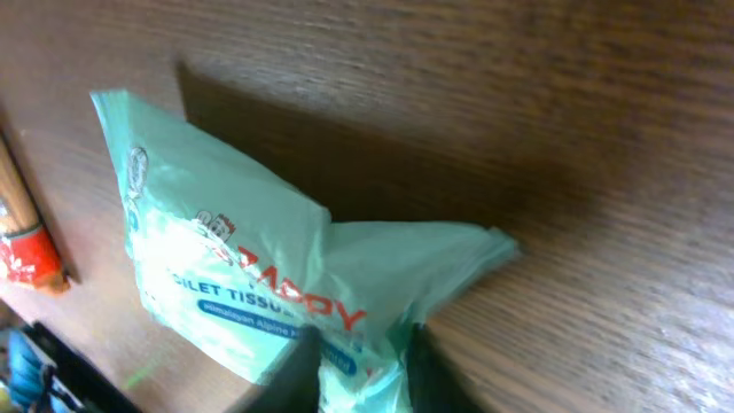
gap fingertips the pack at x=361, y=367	10 mm
